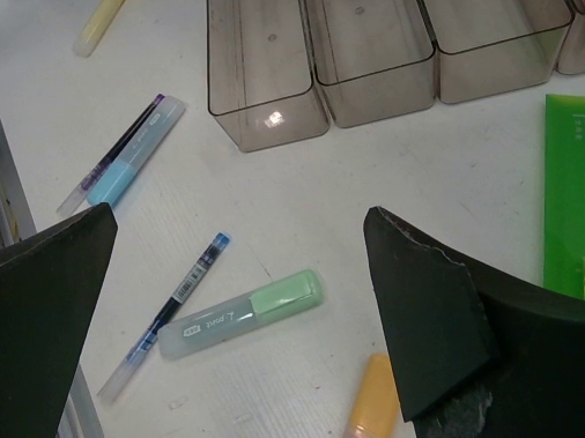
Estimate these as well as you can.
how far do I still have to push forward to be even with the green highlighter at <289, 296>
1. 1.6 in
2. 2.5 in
1

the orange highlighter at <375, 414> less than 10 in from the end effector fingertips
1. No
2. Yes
2

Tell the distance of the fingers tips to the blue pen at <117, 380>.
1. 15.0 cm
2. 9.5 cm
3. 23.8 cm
3

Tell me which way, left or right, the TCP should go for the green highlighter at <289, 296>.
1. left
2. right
2

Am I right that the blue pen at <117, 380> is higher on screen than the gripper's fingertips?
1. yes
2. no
2

